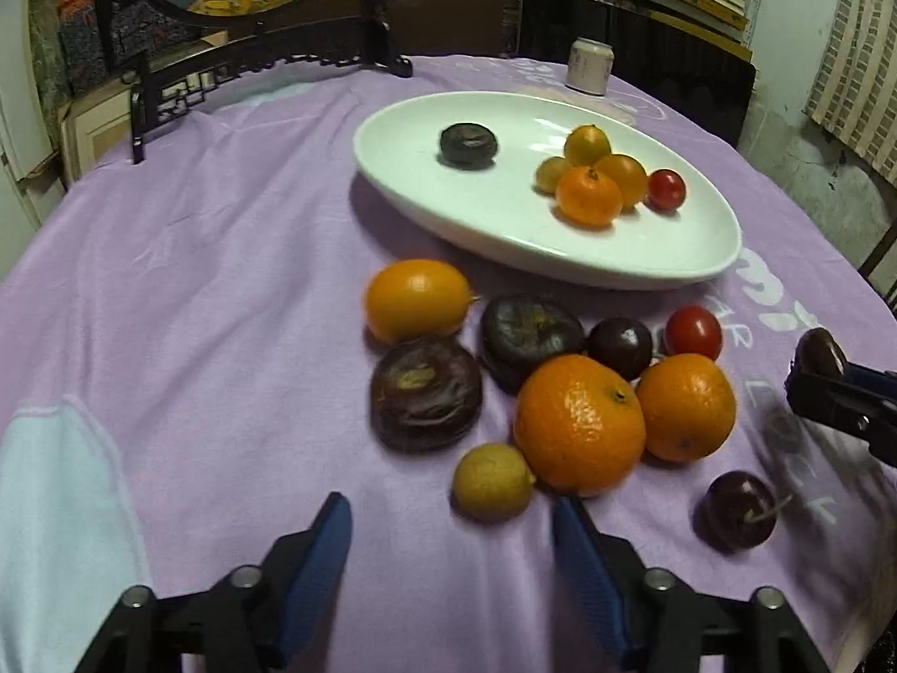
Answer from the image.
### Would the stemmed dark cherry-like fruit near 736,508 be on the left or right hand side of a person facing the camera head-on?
left

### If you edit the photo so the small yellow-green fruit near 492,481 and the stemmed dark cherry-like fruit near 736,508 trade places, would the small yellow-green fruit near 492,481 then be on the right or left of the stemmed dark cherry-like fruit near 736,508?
right

